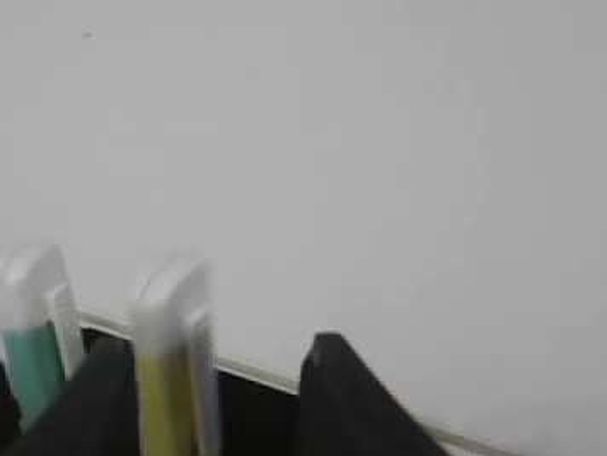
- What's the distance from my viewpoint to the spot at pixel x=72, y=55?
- 41.1cm
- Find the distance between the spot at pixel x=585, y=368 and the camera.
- 29.0cm
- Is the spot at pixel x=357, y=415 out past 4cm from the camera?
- Yes
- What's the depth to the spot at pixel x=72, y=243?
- 31.7cm
